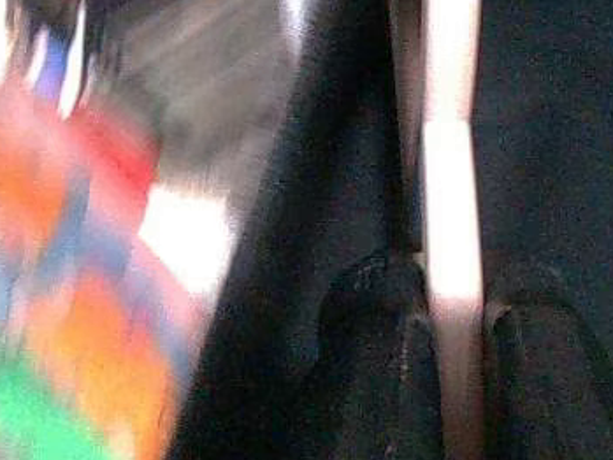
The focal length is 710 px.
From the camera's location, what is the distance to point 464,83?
0.294 ft

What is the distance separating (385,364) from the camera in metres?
0.068

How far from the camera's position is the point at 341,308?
79mm

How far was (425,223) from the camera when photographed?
0.084 metres

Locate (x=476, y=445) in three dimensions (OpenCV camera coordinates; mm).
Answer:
(17, 22, 71)

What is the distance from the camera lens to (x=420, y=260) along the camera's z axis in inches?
3.26

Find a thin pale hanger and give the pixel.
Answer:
[450, 25]

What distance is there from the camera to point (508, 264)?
79mm

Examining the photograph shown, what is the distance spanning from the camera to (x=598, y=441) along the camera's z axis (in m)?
0.059

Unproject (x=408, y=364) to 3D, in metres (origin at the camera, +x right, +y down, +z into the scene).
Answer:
(0.010, 0.013, 0.068)

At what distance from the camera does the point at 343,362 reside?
0.228ft
